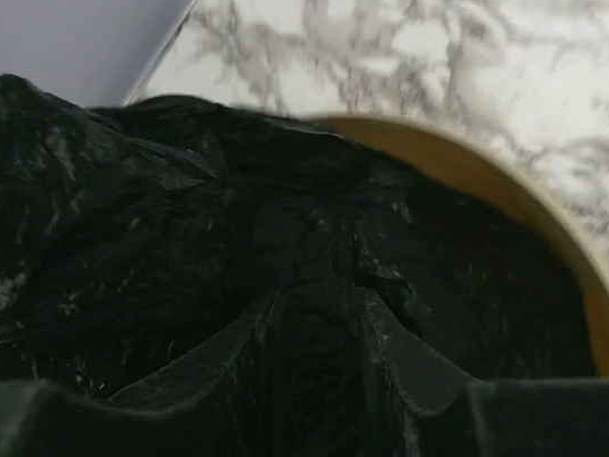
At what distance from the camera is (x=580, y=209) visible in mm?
362

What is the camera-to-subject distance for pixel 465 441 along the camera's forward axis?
34 mm

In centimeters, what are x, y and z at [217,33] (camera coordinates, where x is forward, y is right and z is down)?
(55.7, -9.6, -21.9)

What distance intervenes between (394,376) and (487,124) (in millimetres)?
370

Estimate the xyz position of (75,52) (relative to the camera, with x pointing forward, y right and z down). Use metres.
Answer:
(0.580, -0.262, -0.203)

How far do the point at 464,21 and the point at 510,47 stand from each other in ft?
0.162

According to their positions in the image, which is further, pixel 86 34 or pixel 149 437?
pixel 86 34

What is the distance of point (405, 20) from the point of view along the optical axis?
1.476 feet

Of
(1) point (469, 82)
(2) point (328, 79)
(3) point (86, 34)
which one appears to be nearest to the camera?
(1) point (469, 82)

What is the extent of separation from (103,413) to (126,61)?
0.661 meters

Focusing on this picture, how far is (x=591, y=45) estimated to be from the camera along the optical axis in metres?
0.372

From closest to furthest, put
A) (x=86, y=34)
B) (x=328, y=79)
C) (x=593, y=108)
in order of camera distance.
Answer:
(x=593, y=108) → (x=328, y=79) → (x=86, y=34)

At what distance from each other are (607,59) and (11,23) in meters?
0.562

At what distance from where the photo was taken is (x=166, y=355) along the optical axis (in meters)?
0.169

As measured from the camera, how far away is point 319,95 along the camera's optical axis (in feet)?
1.590

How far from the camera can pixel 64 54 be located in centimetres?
57.4

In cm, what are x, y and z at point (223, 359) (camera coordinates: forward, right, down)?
(8.8, -1.4, 2.4)

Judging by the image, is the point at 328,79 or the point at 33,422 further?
the point at 328,79

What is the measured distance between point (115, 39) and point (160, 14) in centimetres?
6.4

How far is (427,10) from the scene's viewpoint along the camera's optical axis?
0.441 meters

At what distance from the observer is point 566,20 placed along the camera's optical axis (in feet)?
1.255

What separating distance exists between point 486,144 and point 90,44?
1.527ft

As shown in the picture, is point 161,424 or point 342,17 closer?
point 161,424
